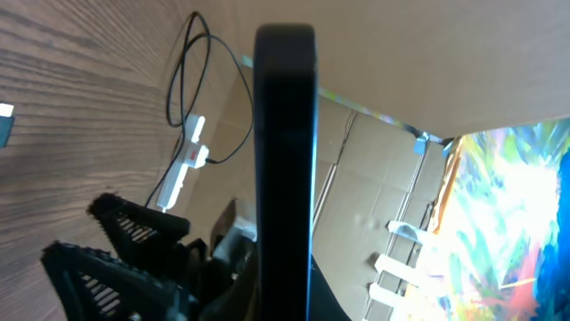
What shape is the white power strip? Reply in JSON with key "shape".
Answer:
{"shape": "long rectangular bar"}
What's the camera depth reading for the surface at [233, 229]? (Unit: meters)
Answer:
about 0.222 m
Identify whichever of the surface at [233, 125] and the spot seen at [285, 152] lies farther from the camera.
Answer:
the surface at [233, 125]
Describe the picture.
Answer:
A wide-angle, tilted view shows a dark vertical bar in front of a wood-grain surface, with black gripper-like parts, a white power strip with a black cable, and a brightly coloured panel on the right.
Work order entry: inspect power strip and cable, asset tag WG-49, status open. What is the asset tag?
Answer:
WG-49
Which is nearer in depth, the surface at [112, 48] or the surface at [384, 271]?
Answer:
the surface at [112, 48]
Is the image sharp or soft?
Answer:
Somewhat soft and blurry
